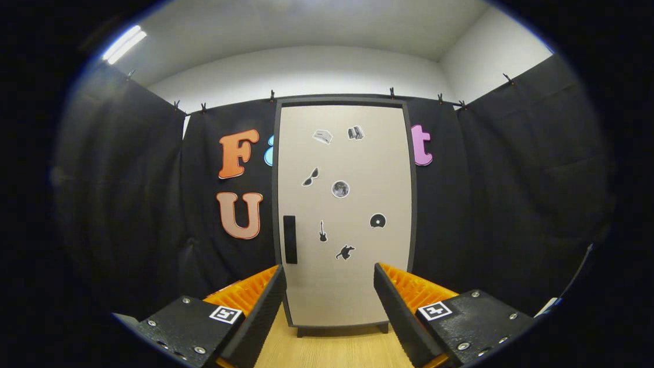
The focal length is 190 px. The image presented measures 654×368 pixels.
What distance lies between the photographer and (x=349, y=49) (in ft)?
5.047

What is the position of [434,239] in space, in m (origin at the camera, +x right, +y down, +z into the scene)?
(0.643, 0.375, 0.967)

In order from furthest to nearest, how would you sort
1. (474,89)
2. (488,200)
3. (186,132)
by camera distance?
(474,89)
(186,132)
(488,200)

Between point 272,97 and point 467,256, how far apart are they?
66.59 inches

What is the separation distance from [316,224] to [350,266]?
161 millimetres

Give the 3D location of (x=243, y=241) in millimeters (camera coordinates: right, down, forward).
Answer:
(-465, 364, 949)

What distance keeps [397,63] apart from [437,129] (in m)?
1.174

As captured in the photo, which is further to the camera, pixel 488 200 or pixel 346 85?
pixel 346 85

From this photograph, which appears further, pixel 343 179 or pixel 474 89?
pixel 474 89

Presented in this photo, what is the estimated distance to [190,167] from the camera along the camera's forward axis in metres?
0.949

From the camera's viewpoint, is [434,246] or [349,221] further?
[434,246]

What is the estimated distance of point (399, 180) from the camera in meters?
0.472

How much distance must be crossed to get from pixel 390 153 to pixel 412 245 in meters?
0.291

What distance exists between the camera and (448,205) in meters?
0.978

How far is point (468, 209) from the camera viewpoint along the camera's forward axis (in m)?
0.953

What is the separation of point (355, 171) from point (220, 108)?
1109mm

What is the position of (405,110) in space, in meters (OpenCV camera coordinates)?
(0.233, -0.253, 0.496)

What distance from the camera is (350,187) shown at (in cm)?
47.4

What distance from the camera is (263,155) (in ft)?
3.245

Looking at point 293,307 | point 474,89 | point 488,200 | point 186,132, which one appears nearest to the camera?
point 293,307

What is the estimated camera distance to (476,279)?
2.485 feet

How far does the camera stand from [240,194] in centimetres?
96.9

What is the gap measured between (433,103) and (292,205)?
1223 millimetres
